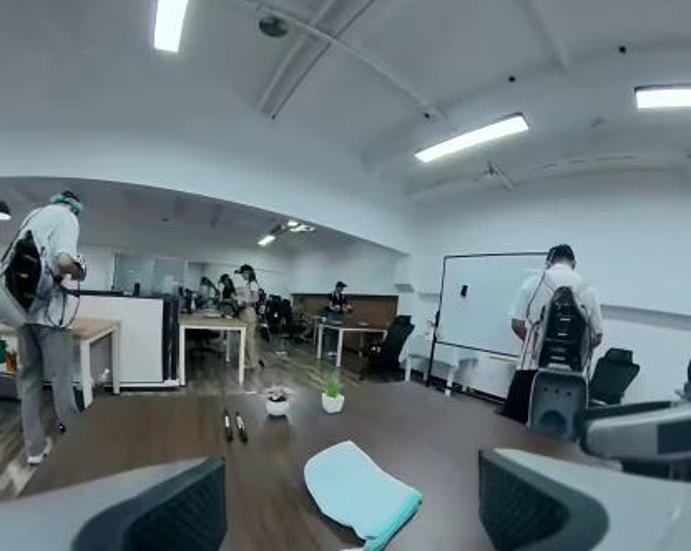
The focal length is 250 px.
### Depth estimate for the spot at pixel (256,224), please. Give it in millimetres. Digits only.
5518

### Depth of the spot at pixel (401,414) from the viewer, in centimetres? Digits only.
67.7

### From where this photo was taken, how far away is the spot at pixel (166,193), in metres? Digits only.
2.459

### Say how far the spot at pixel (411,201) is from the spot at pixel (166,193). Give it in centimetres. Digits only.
353.6

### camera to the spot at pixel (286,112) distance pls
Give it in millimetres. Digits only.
2970

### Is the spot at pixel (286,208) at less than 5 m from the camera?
yes

